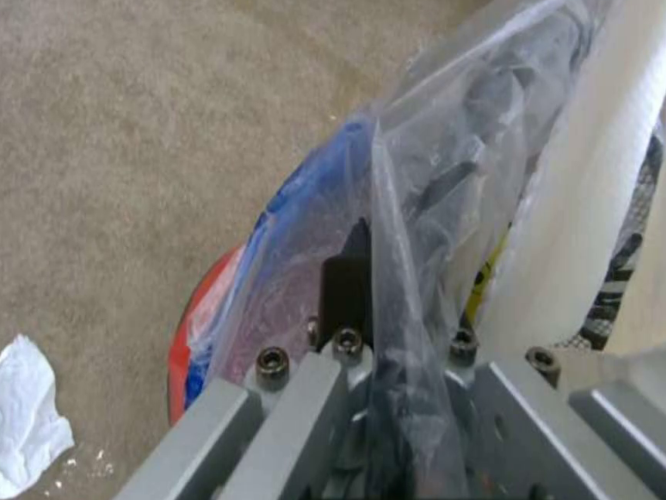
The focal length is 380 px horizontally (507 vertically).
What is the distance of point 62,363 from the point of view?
421mm

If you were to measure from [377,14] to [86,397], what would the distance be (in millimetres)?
791

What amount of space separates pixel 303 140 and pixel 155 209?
0.251m

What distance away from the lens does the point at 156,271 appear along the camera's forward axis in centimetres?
48.9

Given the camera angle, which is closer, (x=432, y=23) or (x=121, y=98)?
(x=121, y=98)

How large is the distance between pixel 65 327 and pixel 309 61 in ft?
1.698

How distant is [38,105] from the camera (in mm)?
515

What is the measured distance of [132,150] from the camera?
53.7cm

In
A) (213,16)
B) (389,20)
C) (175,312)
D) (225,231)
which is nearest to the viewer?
(175,312)

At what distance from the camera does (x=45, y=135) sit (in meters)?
0.504

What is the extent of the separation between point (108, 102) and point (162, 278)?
224 mm

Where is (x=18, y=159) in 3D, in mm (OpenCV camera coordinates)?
(-394, -86, 482)

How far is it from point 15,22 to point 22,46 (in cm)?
3.5

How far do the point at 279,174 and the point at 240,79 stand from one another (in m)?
0.155

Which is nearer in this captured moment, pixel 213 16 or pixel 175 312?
pixel 175 312

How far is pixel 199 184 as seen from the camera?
21.75 inches

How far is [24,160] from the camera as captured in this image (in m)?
0.484

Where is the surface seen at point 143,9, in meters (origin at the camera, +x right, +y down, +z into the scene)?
(-0.314, -0.300, 0.635)

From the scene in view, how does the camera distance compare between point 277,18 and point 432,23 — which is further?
point 432,23

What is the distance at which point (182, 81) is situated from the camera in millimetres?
608

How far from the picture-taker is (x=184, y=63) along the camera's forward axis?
62.2 cm

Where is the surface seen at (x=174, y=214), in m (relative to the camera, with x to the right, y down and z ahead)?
(-0.217, -0.037, 0.524)

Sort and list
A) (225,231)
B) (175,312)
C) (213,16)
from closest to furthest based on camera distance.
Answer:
(175,312)
(225,231)
(213,16)
